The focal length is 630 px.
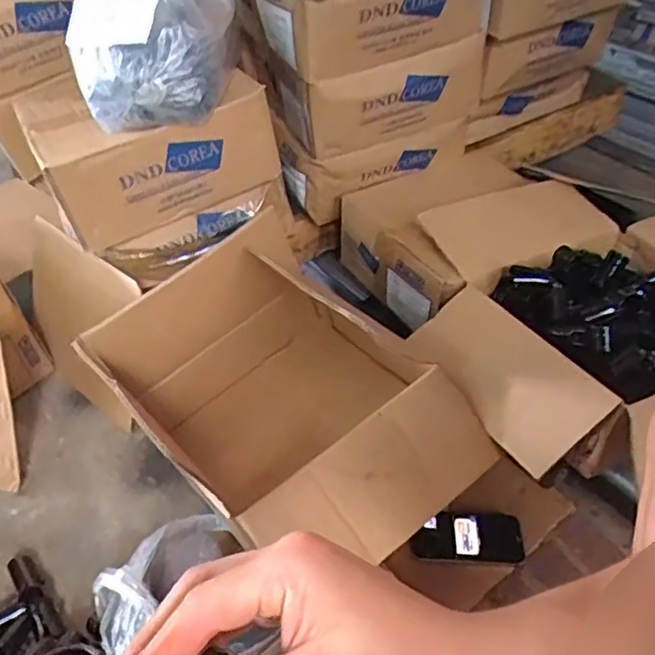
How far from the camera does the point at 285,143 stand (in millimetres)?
1088

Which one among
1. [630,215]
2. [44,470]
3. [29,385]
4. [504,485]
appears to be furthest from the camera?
[630,215]

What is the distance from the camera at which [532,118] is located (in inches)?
47.60

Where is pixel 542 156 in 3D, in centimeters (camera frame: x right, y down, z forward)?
(46.2, -36.6, 134.8)

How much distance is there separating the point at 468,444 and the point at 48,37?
0.91 m

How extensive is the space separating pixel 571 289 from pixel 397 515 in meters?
0.40

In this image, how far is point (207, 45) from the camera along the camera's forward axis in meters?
0.84

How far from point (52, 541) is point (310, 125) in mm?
744

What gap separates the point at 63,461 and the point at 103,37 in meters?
0.62

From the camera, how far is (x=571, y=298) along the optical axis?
85.6 centimetres

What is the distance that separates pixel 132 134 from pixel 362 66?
383mm

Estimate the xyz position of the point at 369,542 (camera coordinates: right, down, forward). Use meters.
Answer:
(0.047, 0.240, 0.699)

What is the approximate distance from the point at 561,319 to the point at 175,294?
556 millimetres

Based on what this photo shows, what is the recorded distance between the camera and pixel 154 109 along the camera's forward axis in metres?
0.84

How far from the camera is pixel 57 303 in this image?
3.581ft

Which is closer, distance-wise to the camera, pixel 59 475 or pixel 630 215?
pixel 59 475

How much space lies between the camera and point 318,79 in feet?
3.28

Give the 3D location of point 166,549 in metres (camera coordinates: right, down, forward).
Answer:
(-0.199, 0.274, 0.774)

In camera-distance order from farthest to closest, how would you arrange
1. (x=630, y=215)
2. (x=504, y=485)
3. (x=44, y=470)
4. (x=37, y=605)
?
(x=630, y=215) > (x=44, y=470) > (x=504, y=485) > (x=37, y=605)

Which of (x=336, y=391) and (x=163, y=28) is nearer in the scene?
(x=163, y=28)

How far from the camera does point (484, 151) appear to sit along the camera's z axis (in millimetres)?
1194

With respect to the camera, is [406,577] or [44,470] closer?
[406,577]

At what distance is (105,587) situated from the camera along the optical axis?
0.70 meters
